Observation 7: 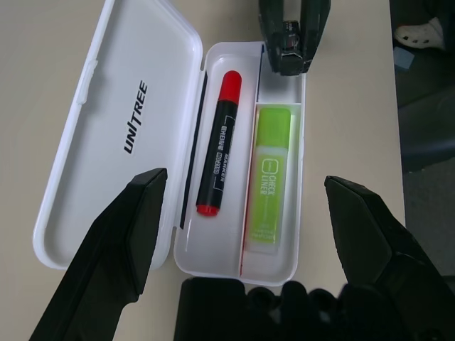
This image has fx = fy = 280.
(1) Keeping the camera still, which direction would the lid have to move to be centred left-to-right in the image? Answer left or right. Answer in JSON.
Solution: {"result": "right"}
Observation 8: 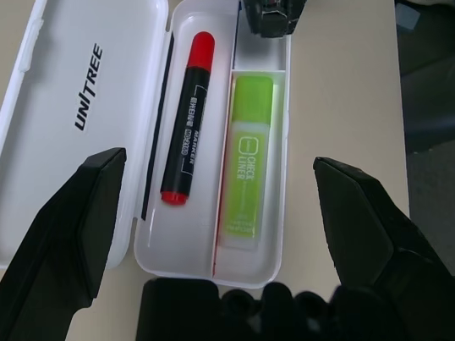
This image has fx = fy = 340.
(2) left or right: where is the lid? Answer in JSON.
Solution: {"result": "left"}
